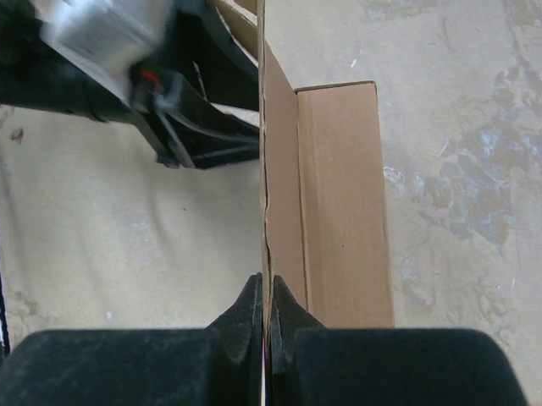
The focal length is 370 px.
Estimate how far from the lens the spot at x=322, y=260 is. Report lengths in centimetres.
approx. 20.7 cm
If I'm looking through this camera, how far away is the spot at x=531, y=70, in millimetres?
approx. 327 mm
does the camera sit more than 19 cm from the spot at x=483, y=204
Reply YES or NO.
YES
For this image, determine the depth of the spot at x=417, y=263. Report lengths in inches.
approx. 12.0 in
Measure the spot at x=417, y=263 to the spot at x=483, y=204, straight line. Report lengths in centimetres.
approx. 7.7 cm
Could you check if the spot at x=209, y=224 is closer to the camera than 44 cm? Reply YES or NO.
YES
